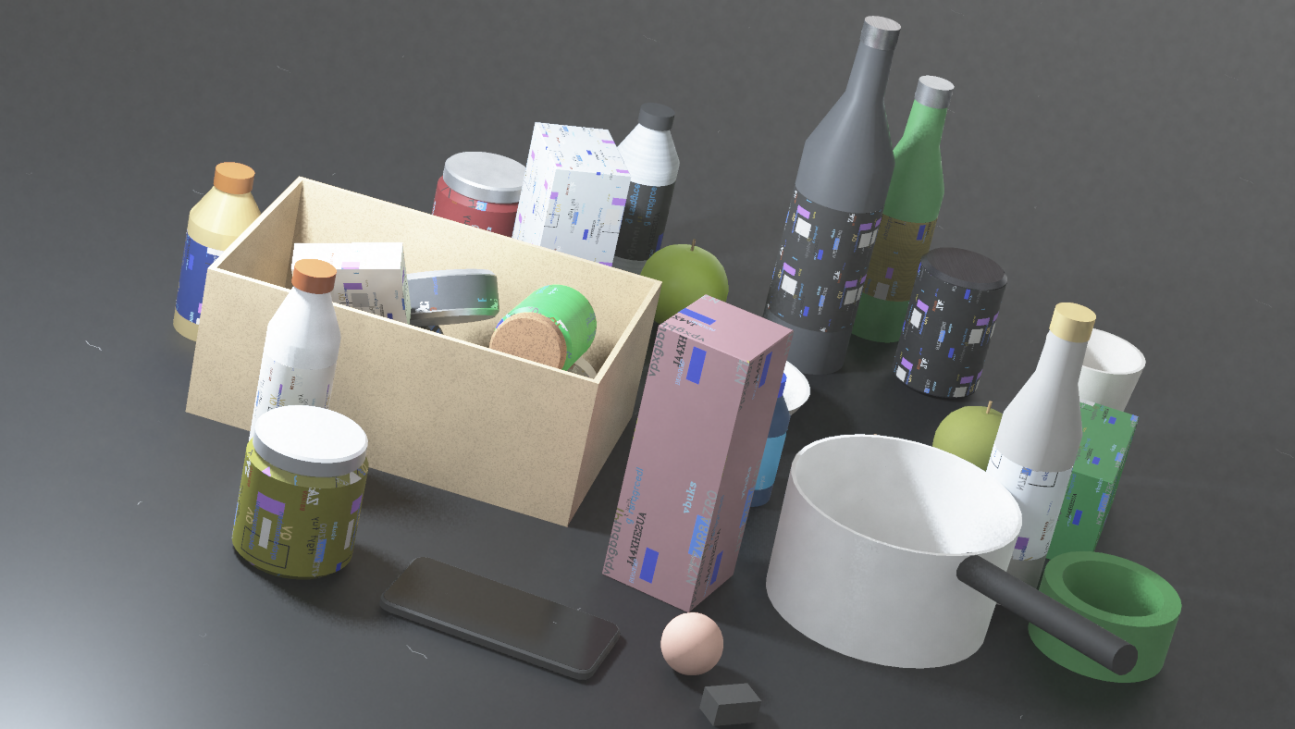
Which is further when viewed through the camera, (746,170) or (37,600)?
(746,170)

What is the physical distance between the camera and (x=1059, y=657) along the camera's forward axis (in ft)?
7.322

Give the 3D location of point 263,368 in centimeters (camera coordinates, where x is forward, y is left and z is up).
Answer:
(220.3, 27.4, -0.3)

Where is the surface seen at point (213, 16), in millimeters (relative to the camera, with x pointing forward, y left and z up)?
(3025, 425, 341)

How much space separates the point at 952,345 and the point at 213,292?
25.43 inches

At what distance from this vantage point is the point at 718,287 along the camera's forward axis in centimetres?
257.4

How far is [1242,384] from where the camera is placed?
2.740 m

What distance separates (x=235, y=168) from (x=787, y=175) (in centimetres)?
73.8

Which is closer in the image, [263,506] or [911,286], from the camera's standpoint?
[263,506]

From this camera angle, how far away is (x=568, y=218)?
243.3cm

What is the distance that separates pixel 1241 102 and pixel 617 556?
1457 mm

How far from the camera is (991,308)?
8.386 feet

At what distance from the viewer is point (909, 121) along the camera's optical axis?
8.532ft

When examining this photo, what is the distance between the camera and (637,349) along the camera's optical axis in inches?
93.11

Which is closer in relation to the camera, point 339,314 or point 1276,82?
point 339,314

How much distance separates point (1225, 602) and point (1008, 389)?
0.336 meters

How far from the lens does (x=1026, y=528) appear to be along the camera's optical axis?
226.5cm

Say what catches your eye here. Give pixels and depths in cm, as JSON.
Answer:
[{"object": "bottle", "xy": [647, 187], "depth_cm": 264.4}, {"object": "box", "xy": [696, 451], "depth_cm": 214.5}]
